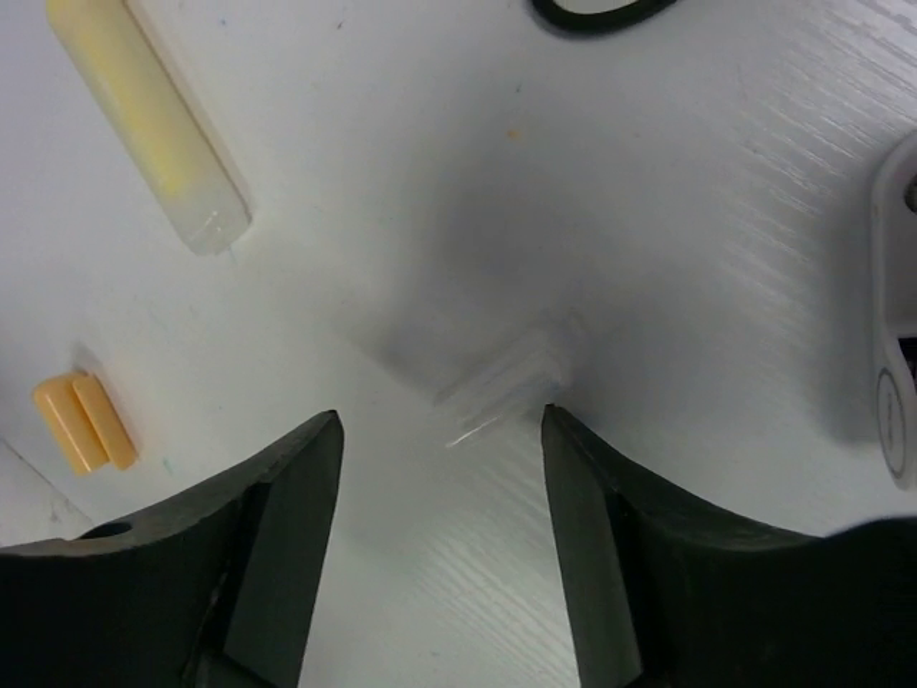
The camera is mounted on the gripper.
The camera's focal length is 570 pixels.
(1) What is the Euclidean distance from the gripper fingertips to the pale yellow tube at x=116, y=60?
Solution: approximately 138 mm
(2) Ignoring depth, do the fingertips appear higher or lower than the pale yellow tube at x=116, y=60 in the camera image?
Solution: lower
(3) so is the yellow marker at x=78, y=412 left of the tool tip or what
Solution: yes
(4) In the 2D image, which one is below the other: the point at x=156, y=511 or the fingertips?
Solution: the point at x=156, y=511
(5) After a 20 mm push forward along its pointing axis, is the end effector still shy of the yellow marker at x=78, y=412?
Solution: yes
